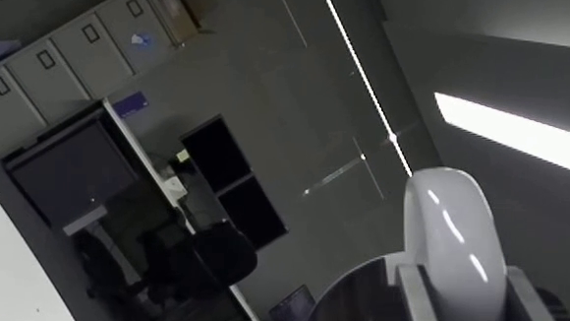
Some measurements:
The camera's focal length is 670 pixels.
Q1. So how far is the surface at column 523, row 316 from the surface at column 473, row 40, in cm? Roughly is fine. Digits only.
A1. 384

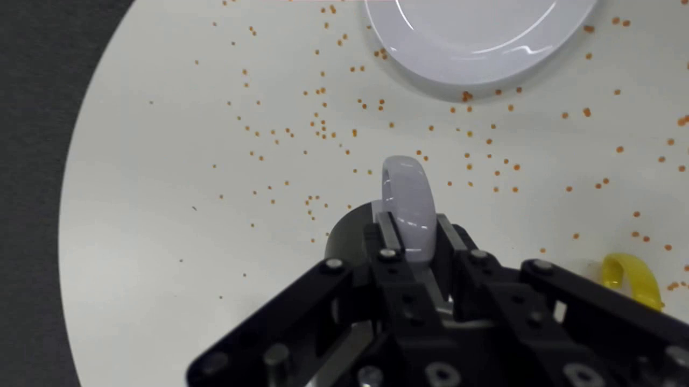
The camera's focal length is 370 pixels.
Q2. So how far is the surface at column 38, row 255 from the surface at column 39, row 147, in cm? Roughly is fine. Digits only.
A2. 56

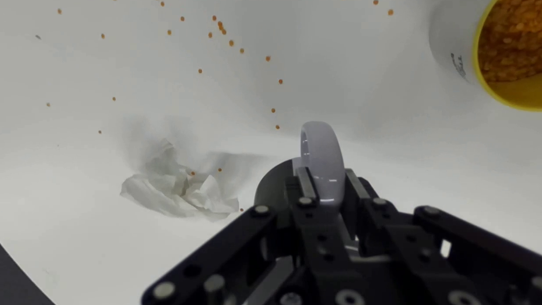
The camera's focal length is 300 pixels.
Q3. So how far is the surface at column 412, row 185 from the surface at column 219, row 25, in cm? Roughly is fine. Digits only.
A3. 25

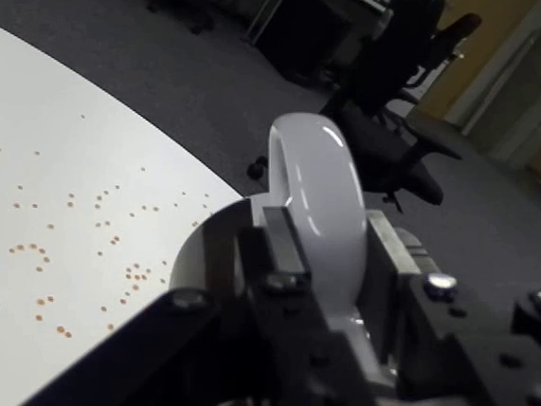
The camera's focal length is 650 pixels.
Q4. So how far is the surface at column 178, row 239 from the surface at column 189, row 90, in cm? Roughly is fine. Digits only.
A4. 275

